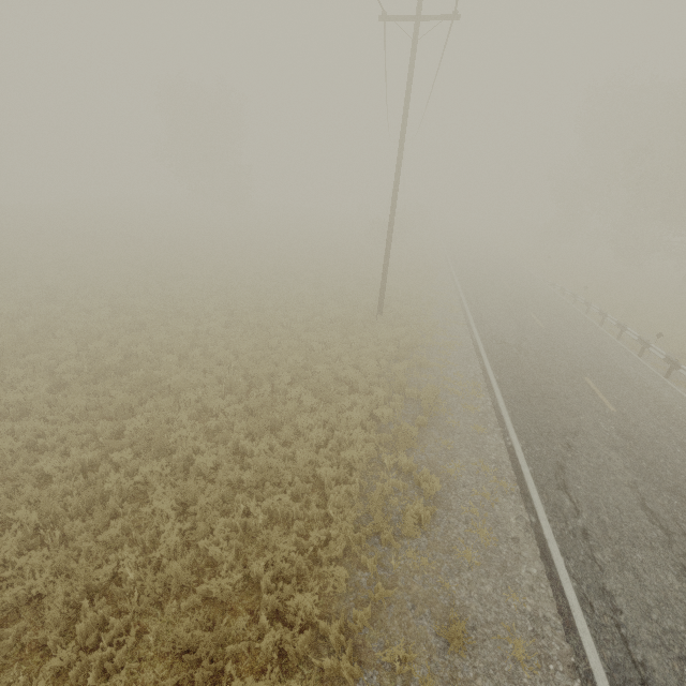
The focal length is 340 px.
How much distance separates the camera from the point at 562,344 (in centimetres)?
1600

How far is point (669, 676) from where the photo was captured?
5.07 m

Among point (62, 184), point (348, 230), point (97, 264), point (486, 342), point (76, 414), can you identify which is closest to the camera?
point (76, 414)

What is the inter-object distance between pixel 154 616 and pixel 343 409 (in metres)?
6.36

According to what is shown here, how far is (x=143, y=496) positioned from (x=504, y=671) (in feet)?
23.9

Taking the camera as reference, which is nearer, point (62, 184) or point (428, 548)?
point (428, 548)

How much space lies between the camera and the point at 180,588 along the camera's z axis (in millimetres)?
5859

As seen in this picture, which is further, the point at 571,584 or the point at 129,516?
the point at 129,516

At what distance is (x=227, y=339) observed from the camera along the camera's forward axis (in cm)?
1362

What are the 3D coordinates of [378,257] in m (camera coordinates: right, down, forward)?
(3.19, -7.57, 30.45)

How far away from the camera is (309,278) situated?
21.5m

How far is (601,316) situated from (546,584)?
2034 centimetres

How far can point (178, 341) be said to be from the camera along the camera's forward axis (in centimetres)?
1316

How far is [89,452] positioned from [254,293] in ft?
37.7

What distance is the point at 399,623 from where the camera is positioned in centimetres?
556

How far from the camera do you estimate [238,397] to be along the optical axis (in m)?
10.7

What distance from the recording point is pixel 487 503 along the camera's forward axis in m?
7.85

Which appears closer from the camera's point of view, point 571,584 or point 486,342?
point 571,584

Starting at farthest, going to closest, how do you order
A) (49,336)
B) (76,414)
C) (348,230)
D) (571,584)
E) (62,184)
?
(62,184) → (348,230) → (49,336) → (76,414) → (571,584)

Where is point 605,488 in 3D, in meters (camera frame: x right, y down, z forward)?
(6.30, 3.49, 8.25)

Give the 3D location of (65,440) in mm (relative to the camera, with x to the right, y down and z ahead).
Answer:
(-6866, 2404, 8500)

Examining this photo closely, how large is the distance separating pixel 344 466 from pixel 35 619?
5.89m

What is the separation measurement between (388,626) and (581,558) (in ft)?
13.3
